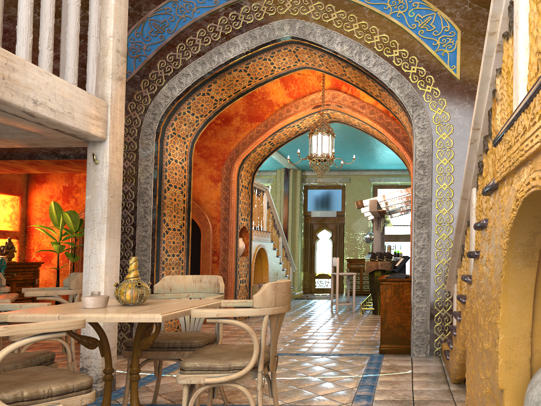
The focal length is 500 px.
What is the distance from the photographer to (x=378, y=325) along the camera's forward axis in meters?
9.47

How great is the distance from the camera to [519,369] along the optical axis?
7.26 feet

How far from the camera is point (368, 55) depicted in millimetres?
6914

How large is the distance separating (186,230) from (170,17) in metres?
3.12

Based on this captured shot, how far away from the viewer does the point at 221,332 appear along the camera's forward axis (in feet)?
15.2

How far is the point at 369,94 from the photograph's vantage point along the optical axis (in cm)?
799

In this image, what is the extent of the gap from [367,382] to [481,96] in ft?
10.6

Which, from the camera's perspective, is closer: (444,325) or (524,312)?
(524,312)

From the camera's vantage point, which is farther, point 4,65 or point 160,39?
point 160,39

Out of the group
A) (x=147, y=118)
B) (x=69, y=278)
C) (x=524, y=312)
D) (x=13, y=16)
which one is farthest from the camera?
(x=13, y=16)

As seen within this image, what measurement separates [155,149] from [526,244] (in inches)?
247

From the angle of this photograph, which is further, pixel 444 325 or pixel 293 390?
pixel 444 325

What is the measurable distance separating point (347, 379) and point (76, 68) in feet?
13.1

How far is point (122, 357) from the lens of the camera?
7219 millimetres

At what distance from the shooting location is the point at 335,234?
1808cm

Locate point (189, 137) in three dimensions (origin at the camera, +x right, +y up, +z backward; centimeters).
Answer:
(-123, 101, -852)

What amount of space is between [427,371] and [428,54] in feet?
13.9

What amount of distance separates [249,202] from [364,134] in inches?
137

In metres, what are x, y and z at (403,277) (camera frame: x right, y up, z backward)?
(1.79, -1.00, -6.57)

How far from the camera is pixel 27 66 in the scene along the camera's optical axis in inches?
176

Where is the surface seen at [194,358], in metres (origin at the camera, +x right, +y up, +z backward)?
(-0.47, -1.03, -3.45)

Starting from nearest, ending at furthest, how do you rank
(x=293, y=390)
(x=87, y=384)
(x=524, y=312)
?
(x=524, y=312) → (x=87, y=384) → (x=293, y=390)

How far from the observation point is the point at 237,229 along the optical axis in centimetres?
1079
